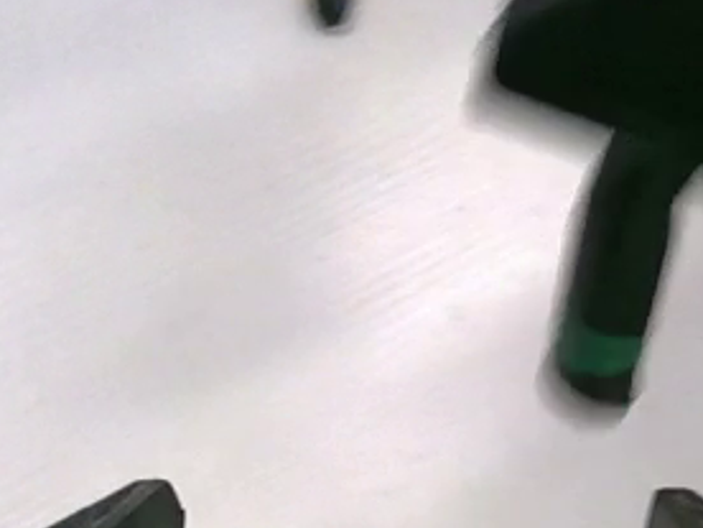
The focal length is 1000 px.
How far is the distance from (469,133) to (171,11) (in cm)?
9.9

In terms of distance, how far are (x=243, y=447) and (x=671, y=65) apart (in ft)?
0.642

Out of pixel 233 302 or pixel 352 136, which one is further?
pixel 352 136

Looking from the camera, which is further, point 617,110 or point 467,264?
point 467,264

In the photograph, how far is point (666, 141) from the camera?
0.132 m

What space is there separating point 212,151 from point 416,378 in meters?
0.092

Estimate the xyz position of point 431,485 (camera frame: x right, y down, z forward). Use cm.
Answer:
(2.5, 6.9, 30.6)

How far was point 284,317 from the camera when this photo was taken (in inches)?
11.90

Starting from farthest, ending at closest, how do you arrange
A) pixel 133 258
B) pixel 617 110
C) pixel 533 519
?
1. pixel 533 519
2. pixel 133 258
3. pixel 617 110

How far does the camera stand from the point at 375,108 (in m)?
0.323

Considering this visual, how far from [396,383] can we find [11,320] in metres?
0.112

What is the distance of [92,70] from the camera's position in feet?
0.982

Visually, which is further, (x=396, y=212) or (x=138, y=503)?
(x=396, y=212)

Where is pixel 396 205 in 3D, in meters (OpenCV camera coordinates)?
(0.015, -0.018, 0.319)

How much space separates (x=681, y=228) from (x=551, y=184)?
5.3 centimetres

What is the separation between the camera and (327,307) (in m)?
0.307

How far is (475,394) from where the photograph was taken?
316 millimetres

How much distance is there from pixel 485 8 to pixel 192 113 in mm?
106

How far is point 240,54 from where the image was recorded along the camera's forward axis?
12.33 inches

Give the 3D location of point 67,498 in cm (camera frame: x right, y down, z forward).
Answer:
(-7.8, 6.4, 27.5)

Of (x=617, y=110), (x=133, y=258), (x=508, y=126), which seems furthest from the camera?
(x=508, y=126)

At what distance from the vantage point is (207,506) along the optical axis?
0.285m

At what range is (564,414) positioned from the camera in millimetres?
324
